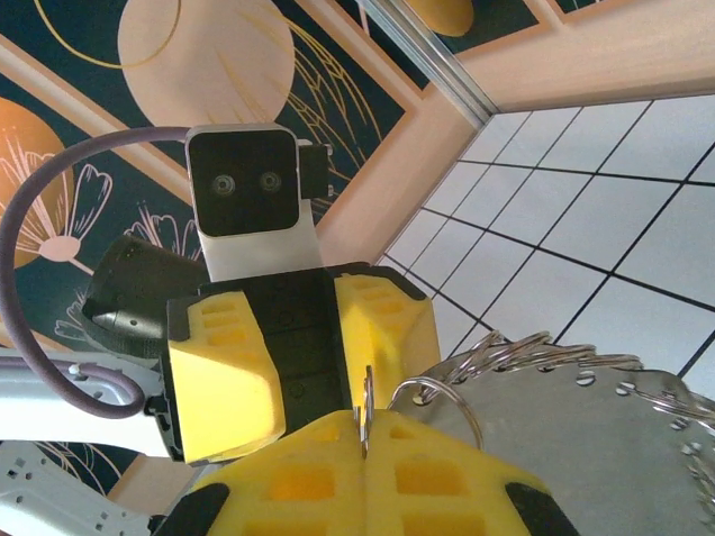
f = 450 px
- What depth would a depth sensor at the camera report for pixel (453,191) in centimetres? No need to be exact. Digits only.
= 70
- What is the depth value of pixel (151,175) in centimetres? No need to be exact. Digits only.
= 69
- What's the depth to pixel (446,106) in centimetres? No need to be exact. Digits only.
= 79
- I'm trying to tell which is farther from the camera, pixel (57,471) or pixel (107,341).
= pixel (57,471)
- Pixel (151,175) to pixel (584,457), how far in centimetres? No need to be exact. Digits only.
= 72
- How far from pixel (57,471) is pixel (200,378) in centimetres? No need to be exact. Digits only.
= 42
